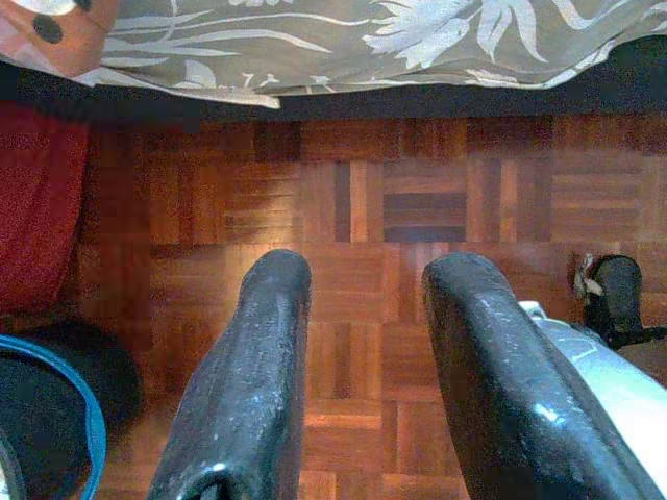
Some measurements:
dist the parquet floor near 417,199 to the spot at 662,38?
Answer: 35.4cm
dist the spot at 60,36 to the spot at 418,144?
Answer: 50.7cm
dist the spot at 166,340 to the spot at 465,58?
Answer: 63.3cm
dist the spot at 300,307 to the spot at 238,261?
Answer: 63.5cm
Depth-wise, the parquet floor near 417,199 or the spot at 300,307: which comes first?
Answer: The spot at 300,307
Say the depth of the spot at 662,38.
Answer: 36.5cm
